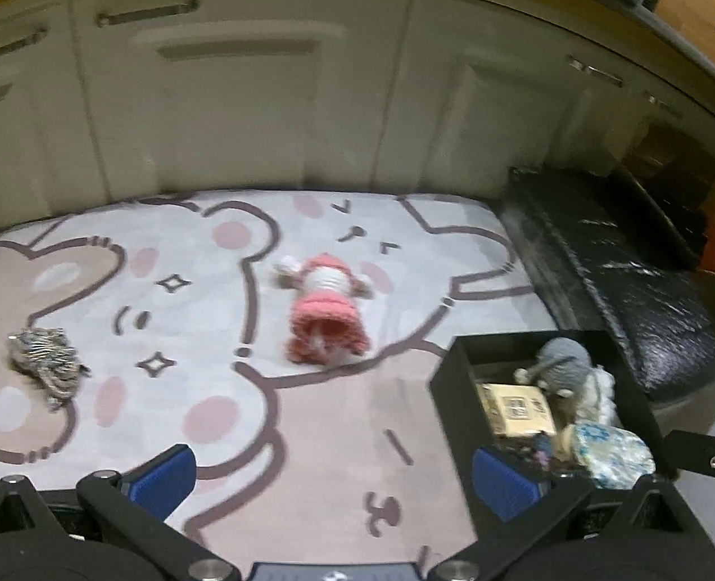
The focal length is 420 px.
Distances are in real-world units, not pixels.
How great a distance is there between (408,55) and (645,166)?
47.8 cm

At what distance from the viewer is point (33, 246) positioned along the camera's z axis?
40.2 centimetres

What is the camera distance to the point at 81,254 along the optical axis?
40.6 centimetres

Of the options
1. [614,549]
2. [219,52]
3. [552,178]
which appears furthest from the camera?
[552,178]

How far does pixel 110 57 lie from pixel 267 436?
41.6 centimetres

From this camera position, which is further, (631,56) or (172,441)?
(631,56)

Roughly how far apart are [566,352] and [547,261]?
17.0cm

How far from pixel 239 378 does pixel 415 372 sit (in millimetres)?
156

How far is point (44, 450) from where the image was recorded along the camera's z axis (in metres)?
0.252

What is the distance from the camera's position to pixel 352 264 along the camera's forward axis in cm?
45.5

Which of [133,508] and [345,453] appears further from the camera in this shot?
[345,453]

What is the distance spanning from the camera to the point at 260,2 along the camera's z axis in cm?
33.6

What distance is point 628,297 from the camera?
0.390m

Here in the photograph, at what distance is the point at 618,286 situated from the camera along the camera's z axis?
40.1 cm

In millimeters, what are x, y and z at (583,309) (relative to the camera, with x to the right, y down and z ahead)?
(246, 15, 399)

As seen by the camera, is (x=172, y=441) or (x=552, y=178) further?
(x=552, y=178)

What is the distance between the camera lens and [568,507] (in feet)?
0.226

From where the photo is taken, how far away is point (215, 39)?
1.167 feet

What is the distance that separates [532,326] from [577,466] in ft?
0.635

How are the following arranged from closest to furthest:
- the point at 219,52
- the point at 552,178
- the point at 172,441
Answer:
the point at 172,441, the point at 219,52, the point at 552,178

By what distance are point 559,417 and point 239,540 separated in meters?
0.296

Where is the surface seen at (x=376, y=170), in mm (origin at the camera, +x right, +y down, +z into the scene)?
(27, -159, 531)

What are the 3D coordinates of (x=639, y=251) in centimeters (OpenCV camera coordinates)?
(37.1, -6.0, 44.9)
